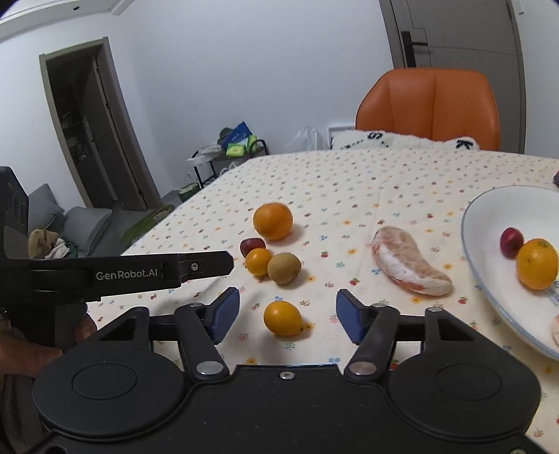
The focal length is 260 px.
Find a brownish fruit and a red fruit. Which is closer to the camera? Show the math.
Brownish fruit: at (284, 267), depth ≈ 21.1 cm
Red fruit: at (511, 238), depth ≈ 15.5 cm
Comparison: 15.5 < 21.1
Closer: red fruit
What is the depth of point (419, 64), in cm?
117.7
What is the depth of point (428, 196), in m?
0.28
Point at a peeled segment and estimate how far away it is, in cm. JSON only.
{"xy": [397, 254], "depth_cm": 18.7}
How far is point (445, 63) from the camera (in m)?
1.10
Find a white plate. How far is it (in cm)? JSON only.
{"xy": [505, 297], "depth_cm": 13.8}
